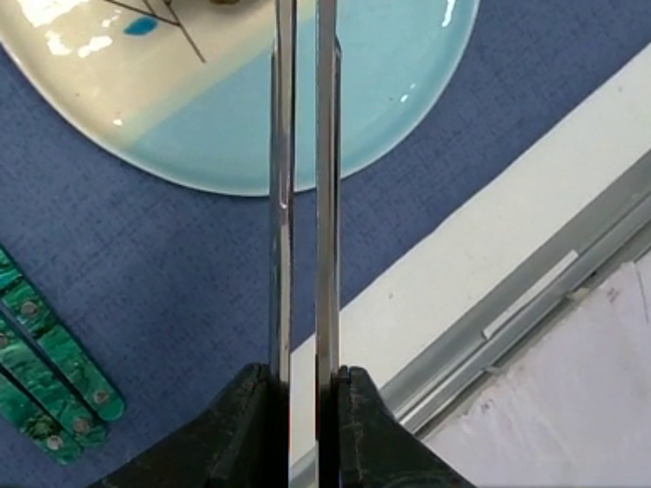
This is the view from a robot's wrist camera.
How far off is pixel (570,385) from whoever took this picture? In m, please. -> 0.374 m
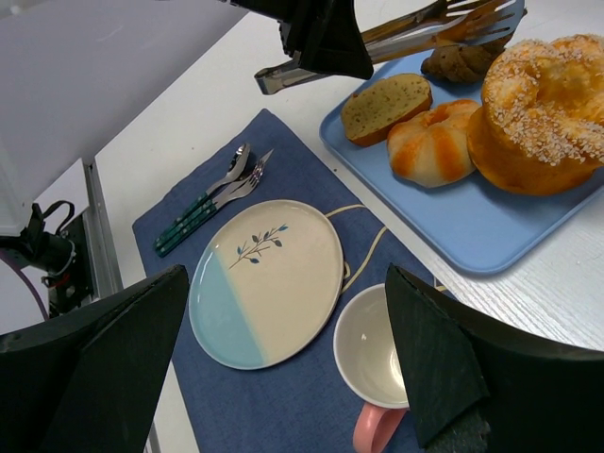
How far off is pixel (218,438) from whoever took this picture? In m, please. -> 0.378 m
